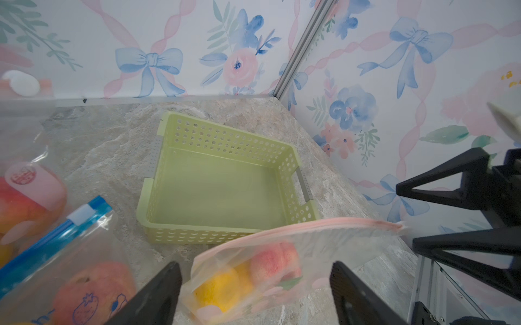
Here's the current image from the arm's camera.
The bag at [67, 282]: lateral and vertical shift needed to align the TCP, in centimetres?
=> The offset is 13.9 cm to the left and 4.4 cm down.
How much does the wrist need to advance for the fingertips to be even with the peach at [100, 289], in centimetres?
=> 3.3 cm.
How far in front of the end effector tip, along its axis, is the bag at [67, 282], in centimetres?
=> It's 2.1 cm.
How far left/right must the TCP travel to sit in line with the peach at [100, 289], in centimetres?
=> I'd say 13.6 cm to the left.
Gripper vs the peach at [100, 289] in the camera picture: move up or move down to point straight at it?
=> Go down.
